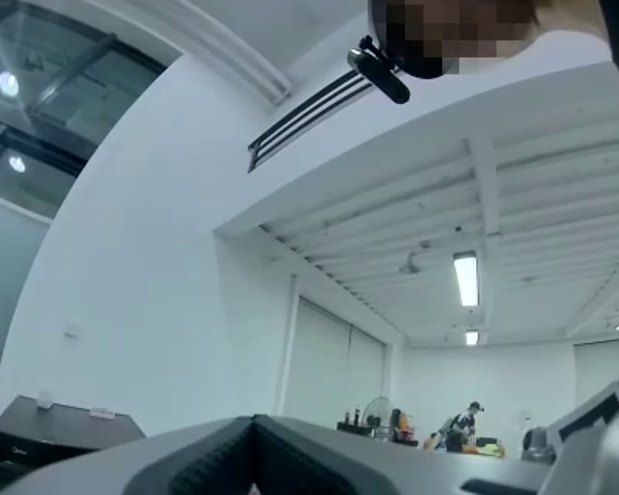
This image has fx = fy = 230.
camera to the spot at 283,152 distance pls
In feet, please. 5.4
Point to the dark cabinet, then give the depth in feet. 56,429, 1.0 ft
Measure the straight-line distance from the spot at 227,308 to the spot at 162,207. In feet, please. 3.1
